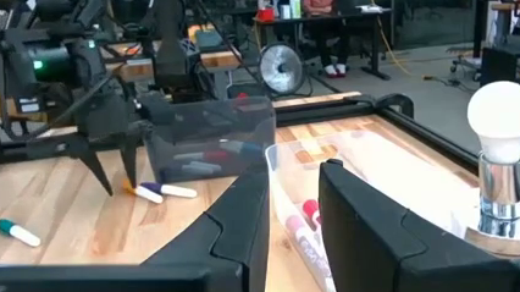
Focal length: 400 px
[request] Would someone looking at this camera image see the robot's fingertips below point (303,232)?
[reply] nope
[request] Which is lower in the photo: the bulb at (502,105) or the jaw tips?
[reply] the jaw tips
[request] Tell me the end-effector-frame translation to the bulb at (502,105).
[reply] 0.206 m to the right, 0.063 m down, 0.242 m forward
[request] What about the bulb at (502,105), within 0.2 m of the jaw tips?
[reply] nope
